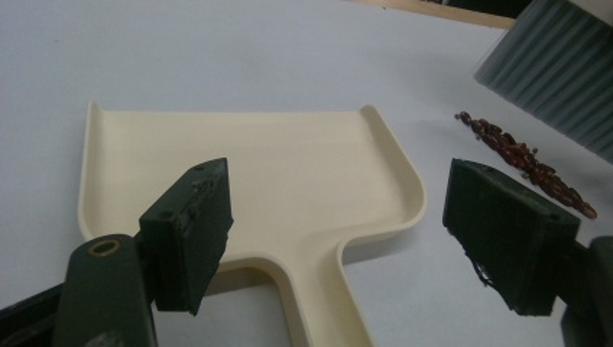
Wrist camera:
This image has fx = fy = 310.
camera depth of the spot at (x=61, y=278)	121 mm.
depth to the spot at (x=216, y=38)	250 mm.
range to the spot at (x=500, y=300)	175 mm.
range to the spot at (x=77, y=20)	216 mm.
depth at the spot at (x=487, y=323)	164 mm.
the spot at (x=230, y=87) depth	219 mm.
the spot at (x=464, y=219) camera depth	92 mm.
